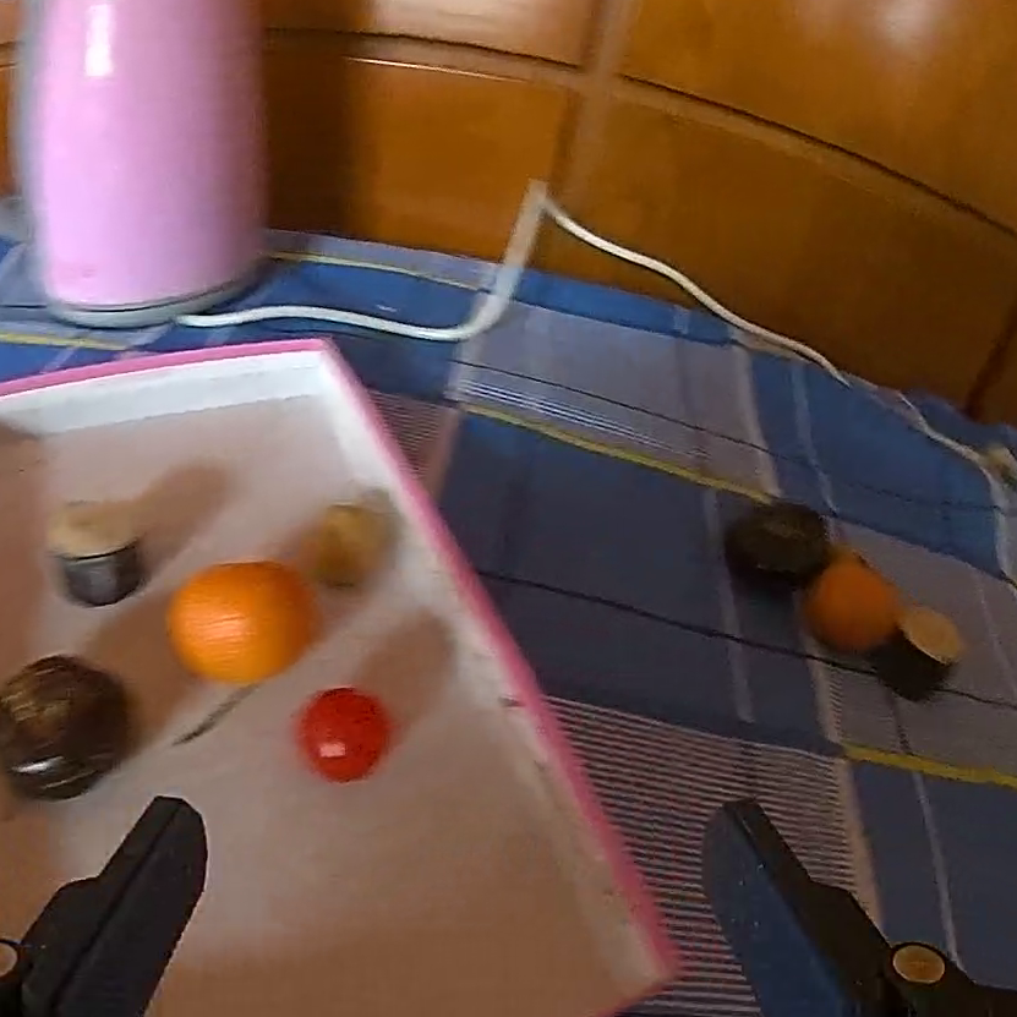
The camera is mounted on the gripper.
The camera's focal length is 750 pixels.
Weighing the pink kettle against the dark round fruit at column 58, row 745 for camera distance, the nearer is the dark round fruit.
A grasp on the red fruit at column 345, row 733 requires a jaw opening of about 1.0 inches.
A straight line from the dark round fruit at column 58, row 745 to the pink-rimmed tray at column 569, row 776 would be 5.2 inches long.
